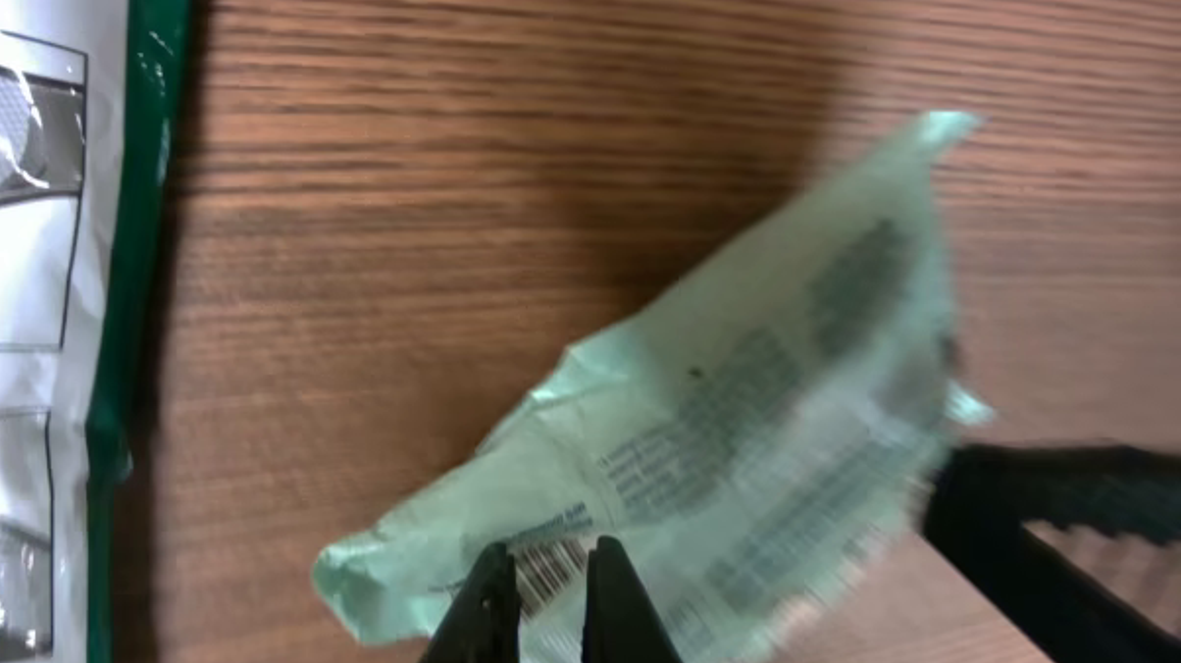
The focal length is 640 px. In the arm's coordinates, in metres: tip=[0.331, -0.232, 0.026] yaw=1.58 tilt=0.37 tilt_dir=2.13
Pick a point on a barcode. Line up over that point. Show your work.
Barcode: at (550, 563)
Spot straight below the gripper: (548, 577)
Offset right in the picture ≈ 0.001 m
Offset up in the picture ≈ 0.003 m
Picture right, in the arm's axes = (cos(yaw), sin(yaw)) = (cos(1.58), sin(1.58)) = (-0.009, 1.000)
Picture up, in the arm's axes = (-sin(yaw), cos(yaw)) = (-1.000, -0.009)
Move = offset right × picture right + offset up × picture up = 0.001 × (-0.009, 1.000) + 0.003 × (-1.000, -0.009) = (-0.003, 0.001) m
Goal = tip + move = (0.331, -0.232) + (-0.003, 0.001) = (0.328, -0.231) m
Distance to move = √((-0.003)² + 0.001²) = 0.003 m
Lined up before the move (within 0.02 m)? 0.003 < 0.02, so yes
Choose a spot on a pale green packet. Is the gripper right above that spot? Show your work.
Pale green packet: at (730, 432)
Spot straight below the gripper: (548, 577)
Offset right in the picture ≈ 0.031 m
Offset up in the picture ≈ 0.020 m
Picture right, in the arm's axes = (cos(yaw), sin(yaw)) = (cos(1.58), sin(1.58)) = (-0.009, 1.000)
Picture up, in the arm's axes = (-sin(yaw), cos(yaw)) = (-1.000, -0.009)
Move = offset right × picture right + offset up × picture up = 0.031 × (-0.009, 1.000) + 0.020 × (-1.000, -0.009) = (-0.020, 0.031) m
Goal = tip + move = (0.331, -0.232) + (-0.020, 0.031) = (0.311, -0.201) m
Distance to move = √((-0.020)² + 0.031²) = 0.037 m
Lined up (within 0.02 m)? 0.037 ≥ 0.02, so no
